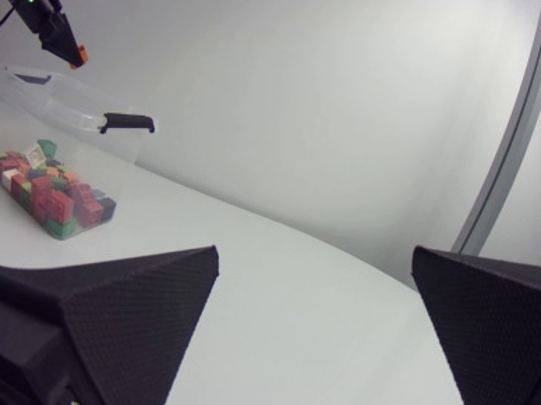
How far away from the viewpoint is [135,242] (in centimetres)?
46.0

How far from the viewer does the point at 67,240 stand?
377 mm

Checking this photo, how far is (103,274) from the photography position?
0.060 meters

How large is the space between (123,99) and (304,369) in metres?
0.740

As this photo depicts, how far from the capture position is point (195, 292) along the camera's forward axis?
3.60 inches

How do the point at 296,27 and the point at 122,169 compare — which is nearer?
the point at 122,169

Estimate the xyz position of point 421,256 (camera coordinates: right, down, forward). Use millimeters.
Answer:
(48, 18, 92)

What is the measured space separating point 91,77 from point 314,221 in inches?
28.89

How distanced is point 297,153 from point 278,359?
54.9cm

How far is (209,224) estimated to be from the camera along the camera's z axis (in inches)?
25.02

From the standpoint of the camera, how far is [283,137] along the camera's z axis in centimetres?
78.0

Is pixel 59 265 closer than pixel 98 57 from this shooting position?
Yes

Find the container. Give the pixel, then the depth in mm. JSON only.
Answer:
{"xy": [52, 103], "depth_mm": 293}

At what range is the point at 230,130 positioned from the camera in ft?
2.531

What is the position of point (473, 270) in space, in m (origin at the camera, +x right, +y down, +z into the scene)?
(0.048, 0.018, 0.064)

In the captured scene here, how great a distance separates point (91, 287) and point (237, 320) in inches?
14.42

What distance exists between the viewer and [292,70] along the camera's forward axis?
73.0 cm

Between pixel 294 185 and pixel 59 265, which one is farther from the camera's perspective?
pixel 294 185
